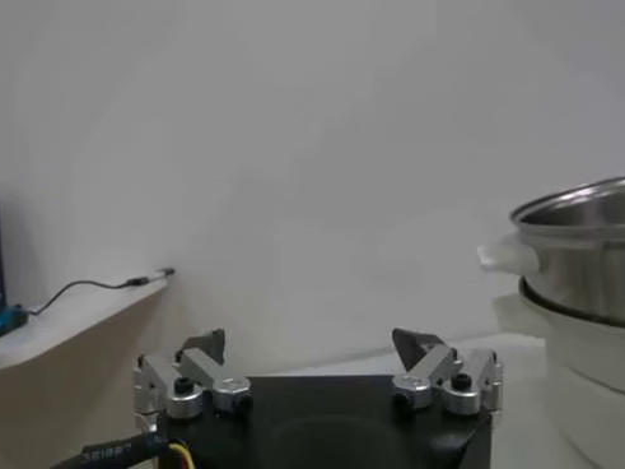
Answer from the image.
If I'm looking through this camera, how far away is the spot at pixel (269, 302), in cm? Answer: 71.9 cm
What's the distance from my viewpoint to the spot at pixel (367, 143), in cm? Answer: 66.5 cm
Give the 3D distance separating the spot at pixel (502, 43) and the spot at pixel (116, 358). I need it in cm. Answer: 83.7 cm
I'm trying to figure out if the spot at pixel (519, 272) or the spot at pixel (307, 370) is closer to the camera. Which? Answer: the spot at pixel (519, 272)
